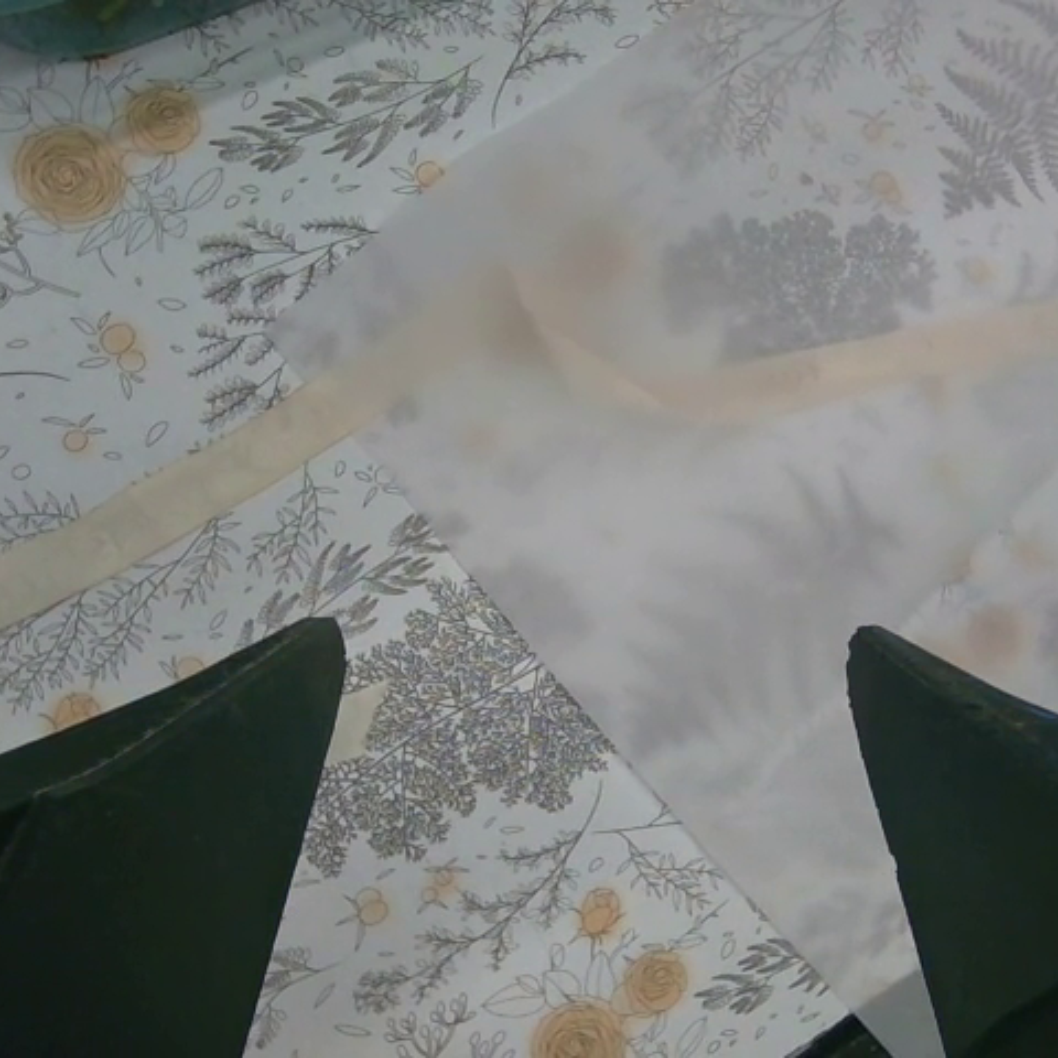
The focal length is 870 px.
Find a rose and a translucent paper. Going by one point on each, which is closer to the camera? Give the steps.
Rose: pixel (71, 177), depth ≈ 32.9 cm
Translucent paper: pixel (1021, 214), depth ≈ 40.4 cm
Depths: 32.9 < 40.4
Answer: rose
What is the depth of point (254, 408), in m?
0.340
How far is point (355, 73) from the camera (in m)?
0.349
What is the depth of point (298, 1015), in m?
0.339
